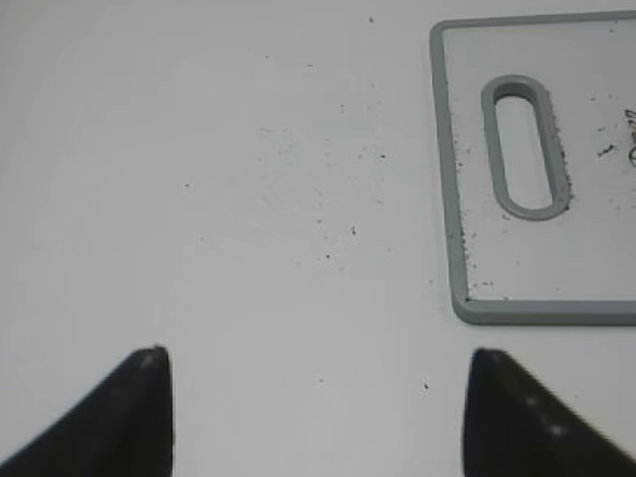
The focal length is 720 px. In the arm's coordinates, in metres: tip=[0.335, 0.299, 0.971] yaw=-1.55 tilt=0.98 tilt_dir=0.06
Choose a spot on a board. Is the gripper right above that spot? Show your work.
Board: pixel (596, 250)
Where the gripper would land: below the image
Offset right in the image ≈ 0.136 m
Offset up in the image ≈ 0.160 m
Image right, in the arm's axes = (cos(yaw), sin(yaw)) = (cos(-1.55), sin(-1.55)) = (0.021, -1.000)
Image up, in the arm's axes = (-sin(yaw), cos(yaw)) = (1.000, 0.021)
Move = offset right × image right + offset up × image up = 0.136 × (0.021, -1.000) + 0.160 × (1.000, 0.021) = (0.163, -0.133) m
New position = tip + move = (0.335, 0.299) + (0.163, -0.133) = (0.498, 0.166) m
Distance to move = √(0.163² + (-0.133)²) = 0.210 m
Lined up (within 0.02 m)? 0.210 ≥ 0.02, so no
